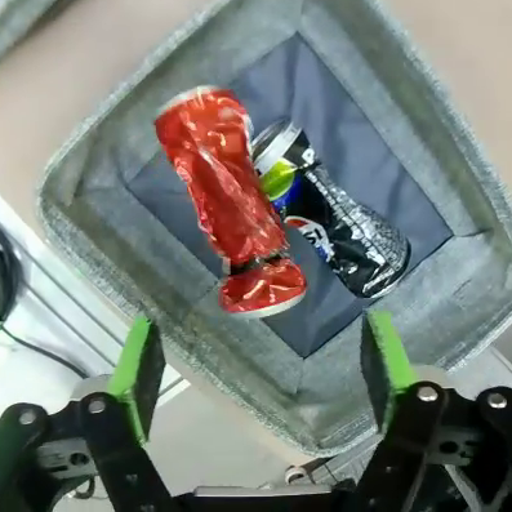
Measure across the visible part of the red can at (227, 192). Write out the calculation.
True size ≈ 12.5 cm
Edge pixels: (189, 90), (273, 312)
Size in pixels = sqrt((273 - 189)^2 + (312 - 90)^2) = 237 px
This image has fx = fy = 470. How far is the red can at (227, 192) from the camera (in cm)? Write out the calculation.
Depth = focal length * true size / size in pixels = 470 * 12.5 / 237 = 24.8 cm
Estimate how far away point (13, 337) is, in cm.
48.3
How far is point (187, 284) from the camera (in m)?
0.334
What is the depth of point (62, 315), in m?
0.498
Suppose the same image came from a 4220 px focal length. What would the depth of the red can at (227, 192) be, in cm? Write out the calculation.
Depth = focal length * true size / size in pixels = 4220 * 12.5 / 237 = 222.6 cm
